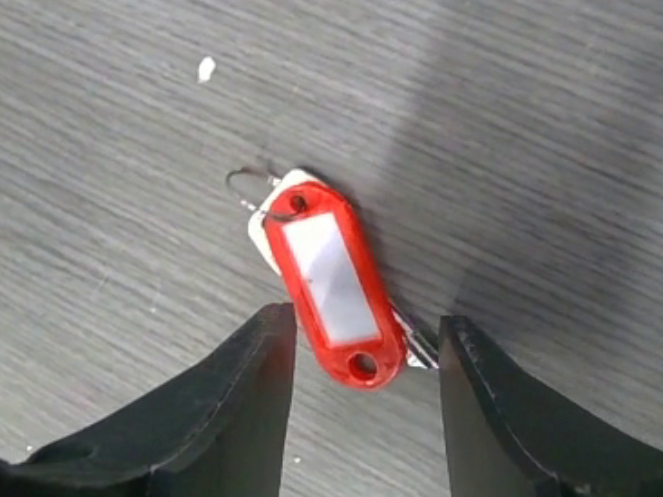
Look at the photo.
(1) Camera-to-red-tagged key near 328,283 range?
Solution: Around 15.2 centimetres
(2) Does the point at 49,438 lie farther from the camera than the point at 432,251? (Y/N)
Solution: Y
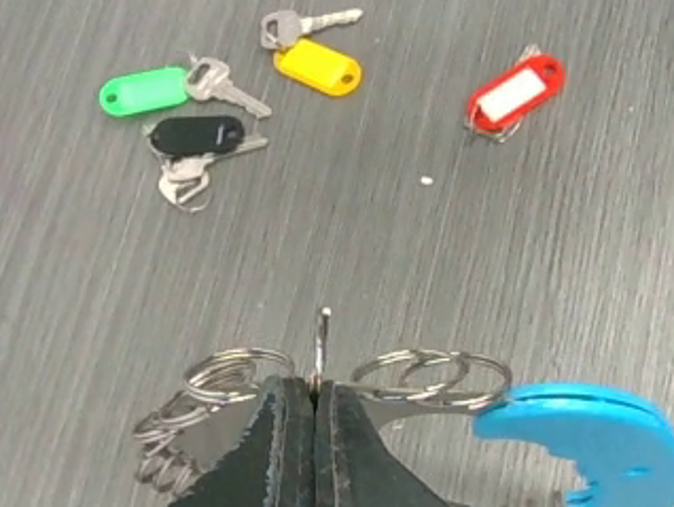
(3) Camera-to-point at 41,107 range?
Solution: Around 45.0 centimetres
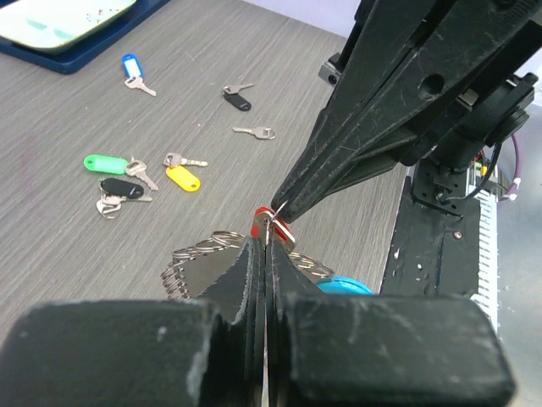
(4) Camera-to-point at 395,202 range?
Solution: Around 43.0 centimetres
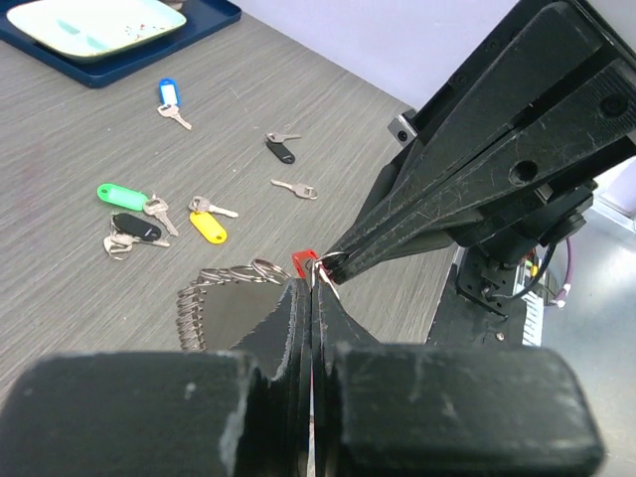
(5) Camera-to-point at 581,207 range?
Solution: Around 40.8 centimetres
